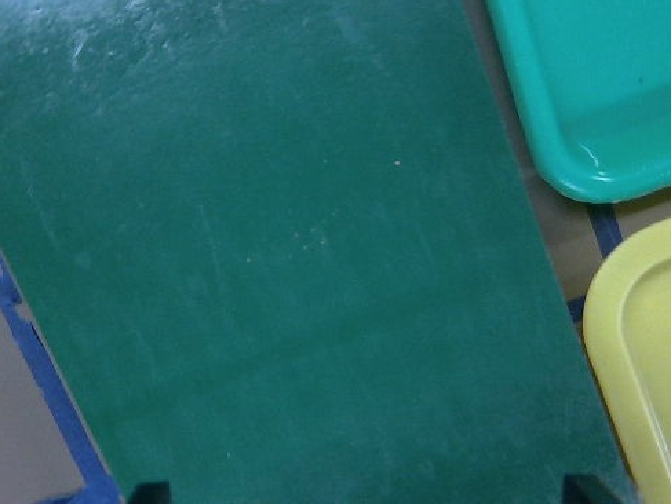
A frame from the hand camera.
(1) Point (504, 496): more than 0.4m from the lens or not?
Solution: no
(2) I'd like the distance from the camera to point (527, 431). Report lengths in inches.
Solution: approximately 7.9in
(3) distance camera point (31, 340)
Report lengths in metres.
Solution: approximately 0.263m
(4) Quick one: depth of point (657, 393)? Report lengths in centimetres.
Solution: approximately 27.3cm
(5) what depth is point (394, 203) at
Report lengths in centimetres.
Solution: approximately 18.9cm
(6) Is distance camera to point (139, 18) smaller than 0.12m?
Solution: no
